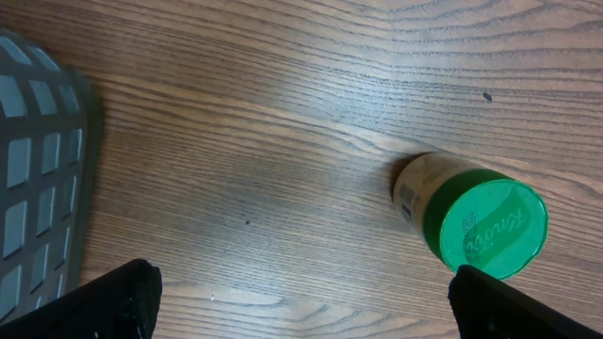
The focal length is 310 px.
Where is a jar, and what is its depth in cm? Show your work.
Position in the image: (476, 212)
Endpoints: (450, 268), (486, 168)
Size in pixels = sqrt((486 - 450)**2 + (268 - 168)**2) = 106 px
Actual size ~ 6.3 cm
Depth = focal length * actual size / size in pixels = 310 * 6.3 / 106 = 18.4 cm
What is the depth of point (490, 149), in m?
0.252
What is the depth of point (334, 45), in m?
0.229
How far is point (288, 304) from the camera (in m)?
0.277
